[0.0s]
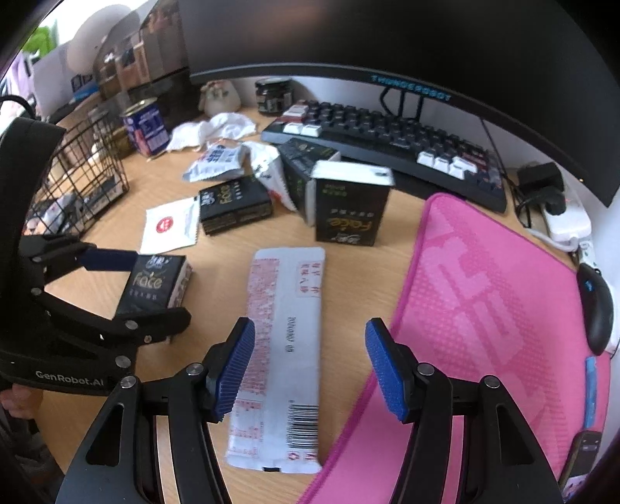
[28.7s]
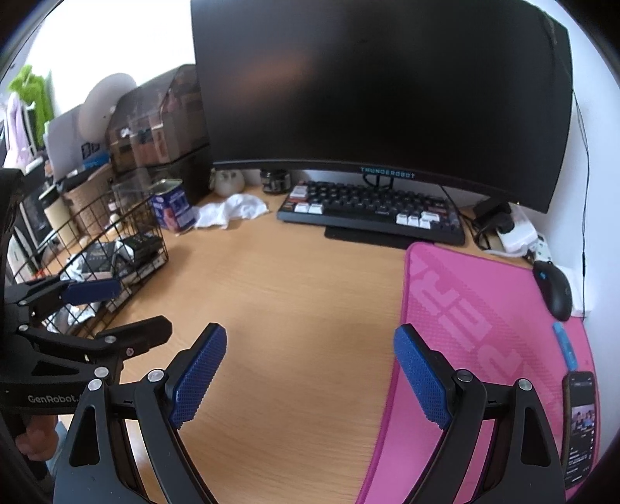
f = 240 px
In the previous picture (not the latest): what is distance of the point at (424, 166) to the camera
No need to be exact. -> 219mm or so.
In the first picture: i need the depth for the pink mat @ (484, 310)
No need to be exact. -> It's roughly 142mm from the lens.
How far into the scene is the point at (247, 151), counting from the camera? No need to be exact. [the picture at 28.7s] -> Maybe 325mm.
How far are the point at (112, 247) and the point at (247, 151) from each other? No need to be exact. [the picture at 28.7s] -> 244mm
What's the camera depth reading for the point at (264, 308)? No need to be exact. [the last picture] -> Around 262mm.
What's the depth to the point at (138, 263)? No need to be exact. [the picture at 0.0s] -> 149mm.
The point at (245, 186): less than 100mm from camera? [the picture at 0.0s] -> nope
